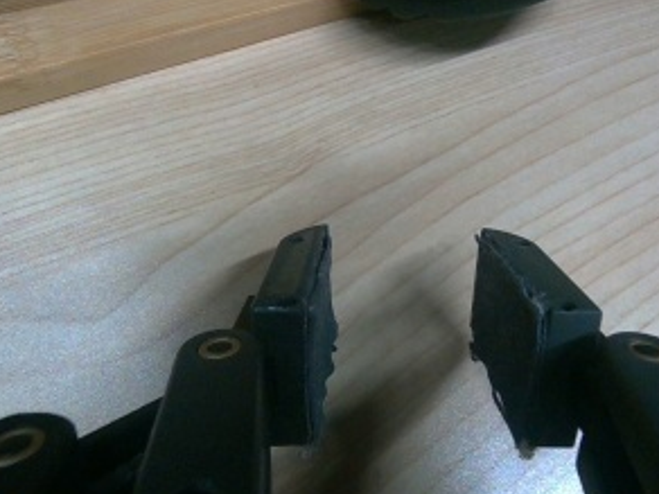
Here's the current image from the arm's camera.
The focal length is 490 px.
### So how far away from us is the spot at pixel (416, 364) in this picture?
0.108 m

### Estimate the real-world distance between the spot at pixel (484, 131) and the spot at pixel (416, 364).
0.071 m

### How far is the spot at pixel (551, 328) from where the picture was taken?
0.067 m

